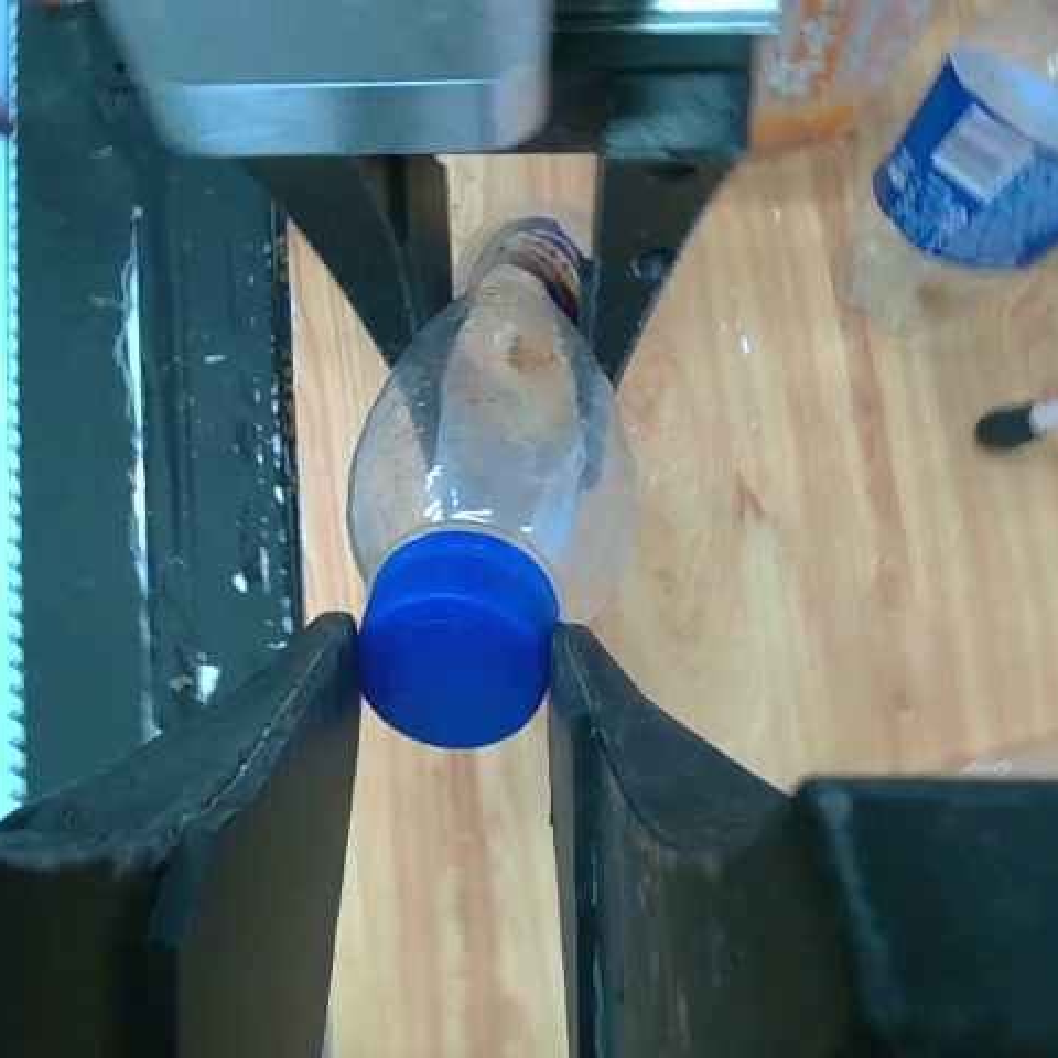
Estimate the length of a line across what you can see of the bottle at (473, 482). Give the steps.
Real size ≈ 5.5 cm
Endpoints: (349, 492), (633, 470)
Apparent size = √((633 - 349)² + (492 - 470)²) = 285 px
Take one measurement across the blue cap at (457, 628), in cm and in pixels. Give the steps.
Real size ≈ 3.3 cm
Endpoints: (441, 747), (471, 533)
Apparent size = √((471 - 441)² + (747 - 533)²) = 216 px
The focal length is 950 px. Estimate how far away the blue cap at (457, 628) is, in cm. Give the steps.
Depth = focal length · real size / apparent size = 950 · 3.3 / 216 = 14.5 cm
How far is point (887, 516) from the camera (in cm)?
43.1
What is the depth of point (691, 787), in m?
0.081
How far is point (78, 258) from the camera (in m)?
0.438
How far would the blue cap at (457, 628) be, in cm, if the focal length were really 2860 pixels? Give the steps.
Depth = focal length · real size / apparent size = 2860 · 3.3 / 216 = 43.7 cm
